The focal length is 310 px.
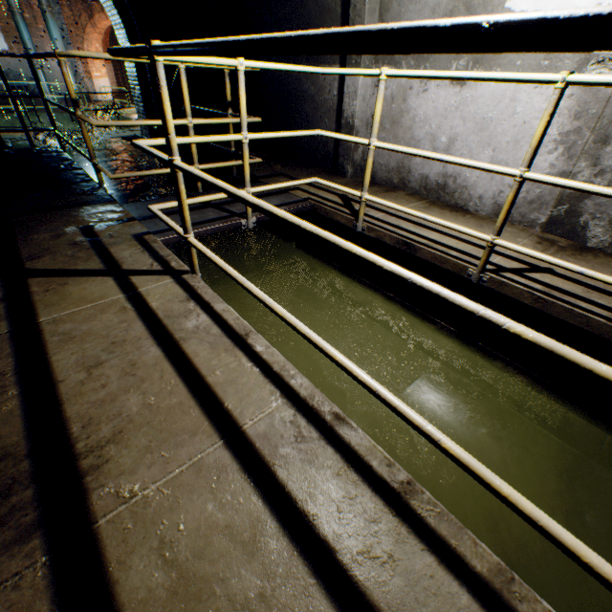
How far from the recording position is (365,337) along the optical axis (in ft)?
10.5

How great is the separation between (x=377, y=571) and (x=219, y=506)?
517mm

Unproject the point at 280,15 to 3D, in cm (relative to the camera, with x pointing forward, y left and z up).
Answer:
(460, 38, 436)

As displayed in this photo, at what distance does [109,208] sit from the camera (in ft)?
10.1

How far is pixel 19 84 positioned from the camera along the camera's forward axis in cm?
1634

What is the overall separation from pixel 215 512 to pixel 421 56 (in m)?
4.50

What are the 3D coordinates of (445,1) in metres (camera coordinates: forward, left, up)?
(3.05, -1.39, 3.04)

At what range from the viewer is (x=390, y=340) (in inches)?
125

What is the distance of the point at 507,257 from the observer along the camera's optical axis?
2643 mm

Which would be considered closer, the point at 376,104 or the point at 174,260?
the point at 174,260

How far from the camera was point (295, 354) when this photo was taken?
2.96 meters

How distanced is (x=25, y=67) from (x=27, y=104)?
6.35ft

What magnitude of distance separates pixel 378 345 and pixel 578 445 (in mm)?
1659

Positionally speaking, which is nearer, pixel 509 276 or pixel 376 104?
pixel 509 276

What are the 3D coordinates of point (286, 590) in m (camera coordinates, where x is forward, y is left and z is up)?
(0.85, 0.05, -0.79)

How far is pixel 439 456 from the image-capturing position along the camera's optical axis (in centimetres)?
221

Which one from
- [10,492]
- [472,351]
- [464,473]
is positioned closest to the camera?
[10,492]

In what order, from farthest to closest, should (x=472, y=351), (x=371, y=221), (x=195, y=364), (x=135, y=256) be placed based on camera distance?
(x=371, y=221) > (x=472, y=351) > (x=135, y=256) > (x=195, y=364)

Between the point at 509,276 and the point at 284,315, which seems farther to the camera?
the point at 509,276

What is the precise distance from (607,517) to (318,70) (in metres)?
4.02

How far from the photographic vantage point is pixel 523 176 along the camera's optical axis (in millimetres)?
1977

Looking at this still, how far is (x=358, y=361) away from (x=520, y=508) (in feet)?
6.95

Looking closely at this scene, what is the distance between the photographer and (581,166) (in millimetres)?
2777
